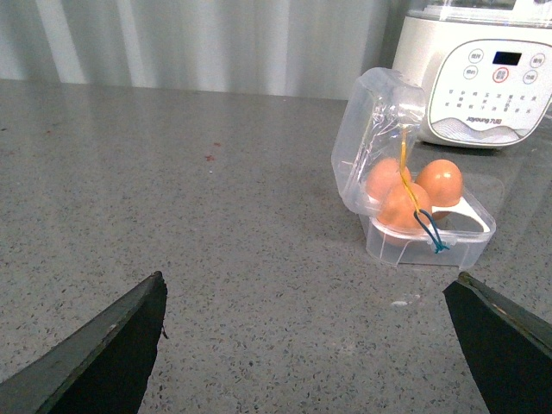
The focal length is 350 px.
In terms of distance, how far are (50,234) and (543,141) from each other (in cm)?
73.3

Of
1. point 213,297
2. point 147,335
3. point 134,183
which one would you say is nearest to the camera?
point 147,335

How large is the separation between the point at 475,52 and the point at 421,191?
27.4 cm

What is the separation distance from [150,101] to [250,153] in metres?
0.32

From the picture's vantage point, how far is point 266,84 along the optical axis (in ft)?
2.34

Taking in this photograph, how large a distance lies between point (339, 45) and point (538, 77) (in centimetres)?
35.3

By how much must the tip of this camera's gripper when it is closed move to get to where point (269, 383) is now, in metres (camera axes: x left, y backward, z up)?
(0.012, -0.085, -0.072)

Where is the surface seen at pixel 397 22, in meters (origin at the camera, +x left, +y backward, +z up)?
(-0.228, -0.640, 0.355)

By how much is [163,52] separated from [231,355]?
67.0 cm

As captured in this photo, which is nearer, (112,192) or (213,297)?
(213,297)

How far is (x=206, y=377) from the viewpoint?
18.8 centimetres

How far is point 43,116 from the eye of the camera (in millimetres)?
558

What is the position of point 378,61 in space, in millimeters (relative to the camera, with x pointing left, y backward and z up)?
(-203, -676, 297)

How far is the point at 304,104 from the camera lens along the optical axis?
69.6cm

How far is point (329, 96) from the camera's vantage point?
28.18 inches

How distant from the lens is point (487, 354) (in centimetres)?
8.4

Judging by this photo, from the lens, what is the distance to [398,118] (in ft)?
0.70

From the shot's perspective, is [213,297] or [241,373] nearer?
[241,373]

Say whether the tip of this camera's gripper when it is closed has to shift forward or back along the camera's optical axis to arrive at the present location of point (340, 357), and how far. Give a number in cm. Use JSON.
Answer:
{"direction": "forward", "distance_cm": 10.0}

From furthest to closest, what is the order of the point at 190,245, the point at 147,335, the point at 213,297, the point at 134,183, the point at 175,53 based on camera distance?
the point at 175,53
the point at 134,183
the point at 190,245
the point at 213,297
the point at 147,335

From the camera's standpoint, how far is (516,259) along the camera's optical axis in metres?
0.29

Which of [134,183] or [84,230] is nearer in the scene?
[84,230]

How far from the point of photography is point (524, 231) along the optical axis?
331 mm

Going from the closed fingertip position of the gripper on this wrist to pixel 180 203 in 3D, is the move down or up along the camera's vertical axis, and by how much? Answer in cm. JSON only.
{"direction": "up", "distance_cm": 3.1}

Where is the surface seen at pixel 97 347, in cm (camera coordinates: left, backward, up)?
(3.6, -6.9, -2.7)

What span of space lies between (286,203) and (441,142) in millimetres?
284

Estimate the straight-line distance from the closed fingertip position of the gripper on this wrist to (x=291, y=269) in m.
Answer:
0.17
